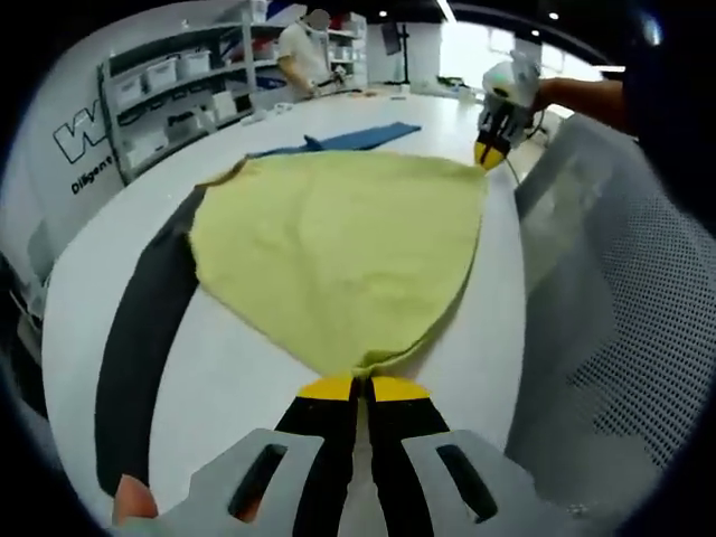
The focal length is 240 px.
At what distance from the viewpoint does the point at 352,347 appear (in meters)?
0.143

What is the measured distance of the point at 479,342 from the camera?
146 millimetres

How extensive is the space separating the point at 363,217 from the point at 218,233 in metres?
0.164

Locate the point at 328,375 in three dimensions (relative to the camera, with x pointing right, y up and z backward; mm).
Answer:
(-21, -64, -132)

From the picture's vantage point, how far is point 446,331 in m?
0.153

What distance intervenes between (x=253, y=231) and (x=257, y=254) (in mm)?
40

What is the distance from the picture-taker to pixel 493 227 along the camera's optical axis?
23.4 cm

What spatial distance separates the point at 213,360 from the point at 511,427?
0.678ft

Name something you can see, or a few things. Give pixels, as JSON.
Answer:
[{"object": "white back wall", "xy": [78, 134]}]

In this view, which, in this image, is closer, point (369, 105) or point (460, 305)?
point (460, 305)

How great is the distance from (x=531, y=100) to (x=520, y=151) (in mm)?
347

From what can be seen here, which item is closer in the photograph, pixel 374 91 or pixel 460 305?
pixel 460 305

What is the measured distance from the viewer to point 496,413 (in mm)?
111

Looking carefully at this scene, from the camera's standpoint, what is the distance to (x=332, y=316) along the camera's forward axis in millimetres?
160

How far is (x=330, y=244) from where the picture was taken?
0.212m

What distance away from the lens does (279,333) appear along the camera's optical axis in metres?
0.153

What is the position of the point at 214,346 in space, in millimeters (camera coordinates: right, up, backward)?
(-110, -58, -144)

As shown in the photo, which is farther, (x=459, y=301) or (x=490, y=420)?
(x=459, y=301)
